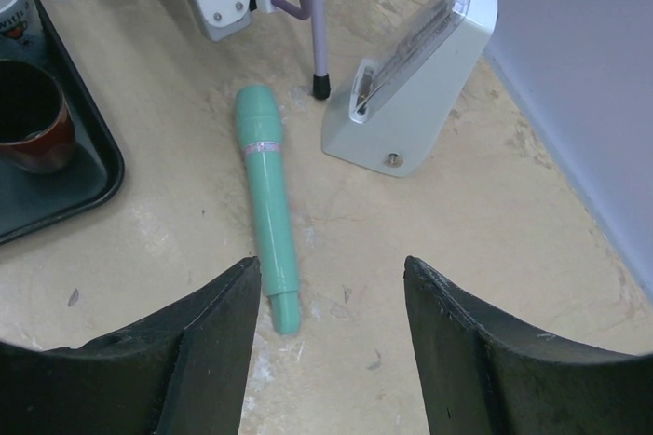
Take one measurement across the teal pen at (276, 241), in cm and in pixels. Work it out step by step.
Actual span ≈ 23.4 cm
Opposite edges: (252, 85), (291, 334)
Span in pixels = √((291 − 252)² + (334 − 85)²) = 252 px
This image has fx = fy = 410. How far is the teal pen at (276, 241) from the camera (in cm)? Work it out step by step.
Depth = focal length × actual span ÷ span in pixels = 410 × 23.4 ÷ 252 = 38.1 cm
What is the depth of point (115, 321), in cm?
33.3
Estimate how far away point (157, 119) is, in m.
0.39
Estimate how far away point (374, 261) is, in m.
0.42
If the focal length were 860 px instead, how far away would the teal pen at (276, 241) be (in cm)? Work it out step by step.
Depth = focal length × actual span ÷ span in pixels = 860 × 23.4 ÷ 252 = 79.9 cm
